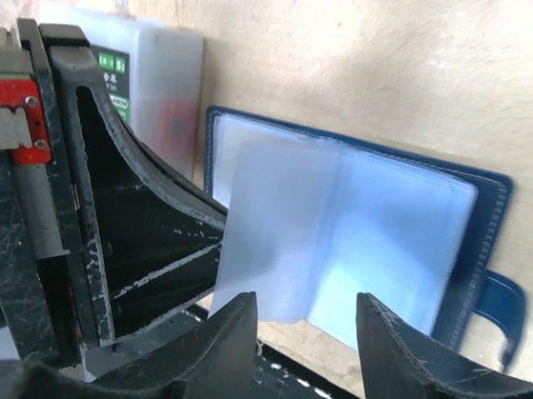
the card holder at pixel x=480, y=292 side relative to gripper (left/right)	right
the green label at pixel x=112, y=59 side relative to gripper (left/right)	left
the card holder at pixel x=480, y=292 camera depth (inches)	7.1
